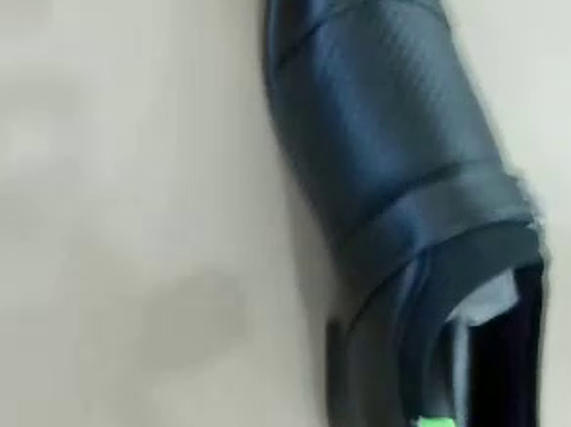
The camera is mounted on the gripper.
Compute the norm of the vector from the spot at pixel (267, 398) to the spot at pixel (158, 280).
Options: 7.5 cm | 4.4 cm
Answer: 7.5 cm
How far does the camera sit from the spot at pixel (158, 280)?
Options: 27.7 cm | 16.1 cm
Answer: 27.7 cm
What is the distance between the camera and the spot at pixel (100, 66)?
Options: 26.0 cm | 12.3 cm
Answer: 26.0 cm
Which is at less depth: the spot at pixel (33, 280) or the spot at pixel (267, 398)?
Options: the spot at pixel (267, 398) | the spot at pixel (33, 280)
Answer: the spot at pixel (33, 280)
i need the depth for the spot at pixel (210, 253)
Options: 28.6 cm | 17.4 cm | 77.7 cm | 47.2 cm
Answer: 28.6 cm
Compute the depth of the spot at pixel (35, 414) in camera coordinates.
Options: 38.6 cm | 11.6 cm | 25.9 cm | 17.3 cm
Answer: 25.9 cm
